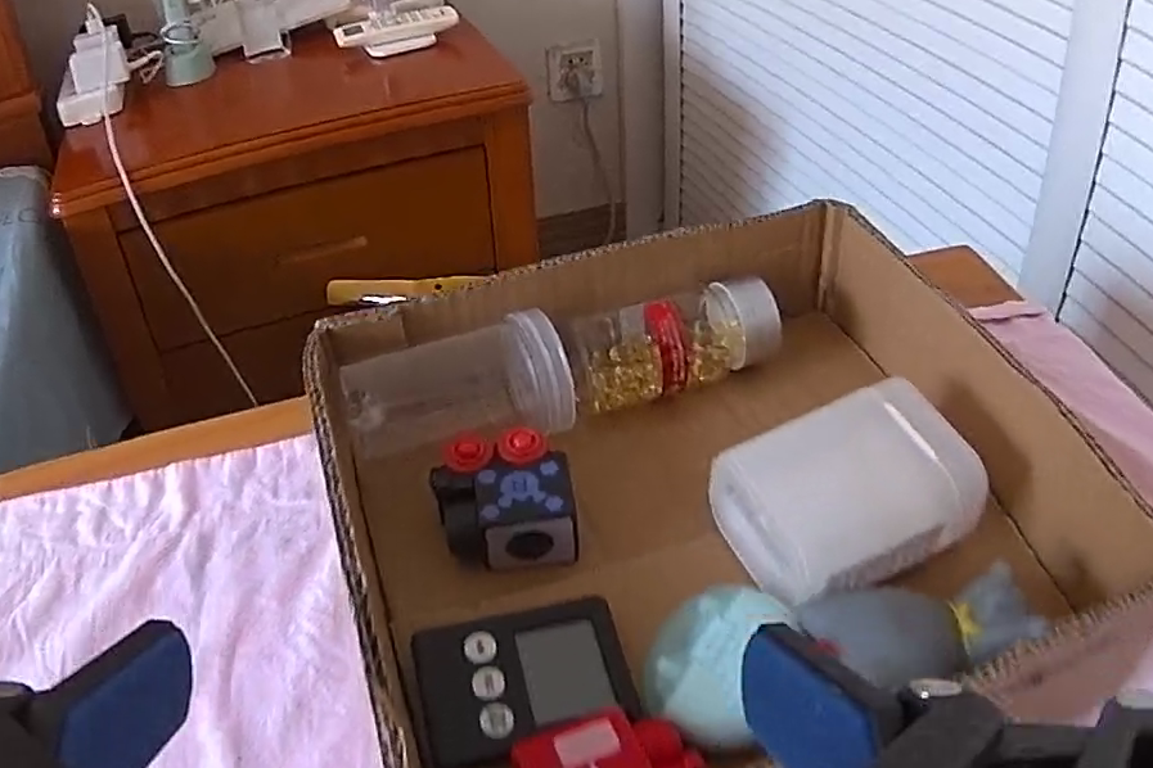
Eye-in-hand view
[request] ok so the black cube toy at pixel (503, 498) and the wooden nightstand at pixel (310, 168), which one is further away from the camera in this shot
[reply] wooden nightstand
[request] open gripper how much for the black cube toy at pixel (503, 498) in cm? Number only.
[reply] 5.0
